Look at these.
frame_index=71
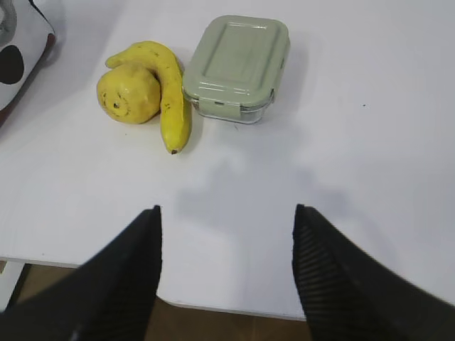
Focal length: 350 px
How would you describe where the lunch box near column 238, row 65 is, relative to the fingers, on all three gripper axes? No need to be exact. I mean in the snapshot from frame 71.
2 centimetres to the right, 1 centimetre up and 29 centimetres forward
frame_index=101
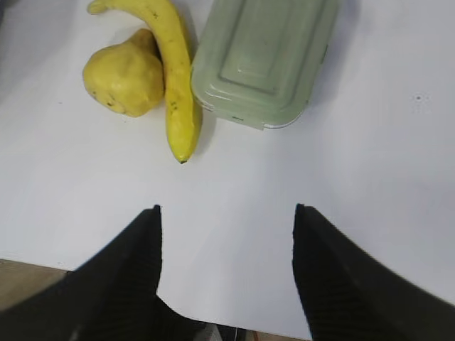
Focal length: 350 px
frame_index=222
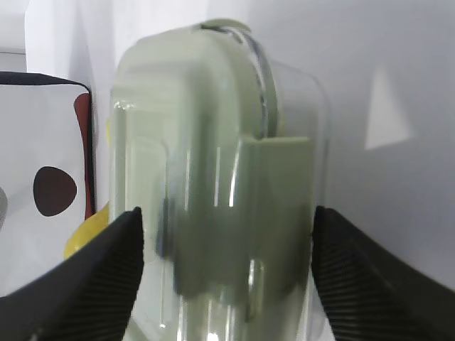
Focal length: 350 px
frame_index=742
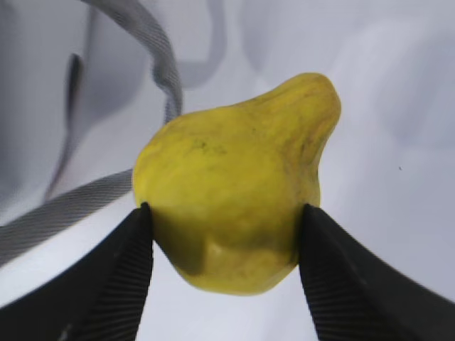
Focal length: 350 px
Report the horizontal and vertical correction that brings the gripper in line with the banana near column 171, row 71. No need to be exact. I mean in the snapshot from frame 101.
5 centimetres to the left and 1 centimetre up
